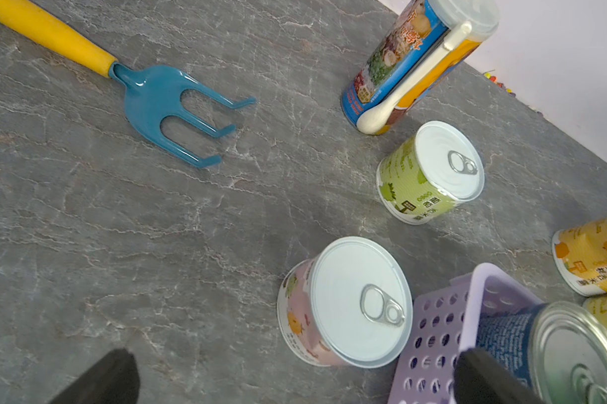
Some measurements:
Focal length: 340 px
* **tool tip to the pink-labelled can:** 124 millimetres
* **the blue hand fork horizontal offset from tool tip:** left: 114 millimetres
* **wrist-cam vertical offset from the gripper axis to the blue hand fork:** up: 24 millimetres
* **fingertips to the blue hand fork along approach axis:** 224 millimetres
